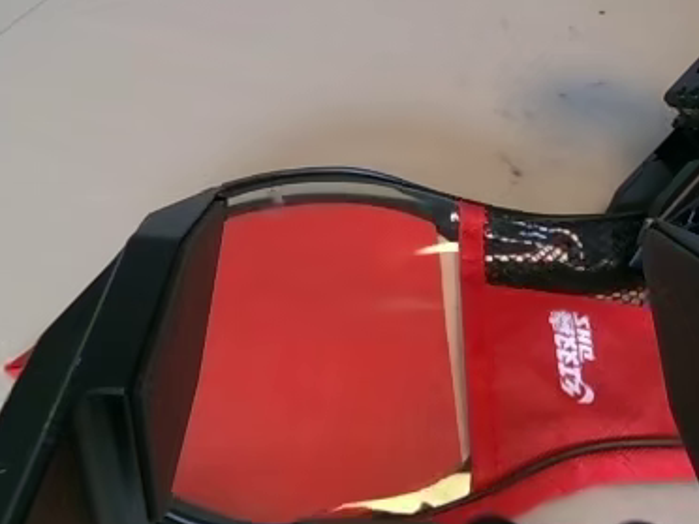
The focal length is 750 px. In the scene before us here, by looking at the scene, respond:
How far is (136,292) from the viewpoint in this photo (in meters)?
0.095

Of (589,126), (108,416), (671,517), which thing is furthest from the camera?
(589,126)

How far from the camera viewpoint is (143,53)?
459 mm

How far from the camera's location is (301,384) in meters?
0.286

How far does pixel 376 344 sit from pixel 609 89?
0.220m

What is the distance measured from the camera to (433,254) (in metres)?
0.312

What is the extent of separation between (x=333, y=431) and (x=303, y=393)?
0.020 m

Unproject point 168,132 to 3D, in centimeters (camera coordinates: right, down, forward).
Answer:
(-10.0, -7.2, 40.7)

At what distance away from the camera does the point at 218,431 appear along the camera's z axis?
0.276 metres

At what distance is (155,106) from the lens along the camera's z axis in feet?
1.385

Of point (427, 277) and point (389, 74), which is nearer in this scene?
point (427, 277)

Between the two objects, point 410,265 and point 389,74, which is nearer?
point 410,265

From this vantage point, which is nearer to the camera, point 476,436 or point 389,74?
point 476,436

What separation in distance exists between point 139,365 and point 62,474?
0.013 meters

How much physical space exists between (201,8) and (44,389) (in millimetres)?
454

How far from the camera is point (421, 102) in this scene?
0.413m

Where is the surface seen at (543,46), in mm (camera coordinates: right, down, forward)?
(119, -132, 439)

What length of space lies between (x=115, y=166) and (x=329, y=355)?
17.4 centimetres

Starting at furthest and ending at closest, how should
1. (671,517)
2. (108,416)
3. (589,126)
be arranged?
(589,126) > (671,517) > (108,416)

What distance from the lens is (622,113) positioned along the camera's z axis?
39.4 centimetres

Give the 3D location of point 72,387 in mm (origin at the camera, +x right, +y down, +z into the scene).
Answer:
(-29, 13, 81)

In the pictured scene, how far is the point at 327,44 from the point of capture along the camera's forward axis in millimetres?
456

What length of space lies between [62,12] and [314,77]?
0.642 feet
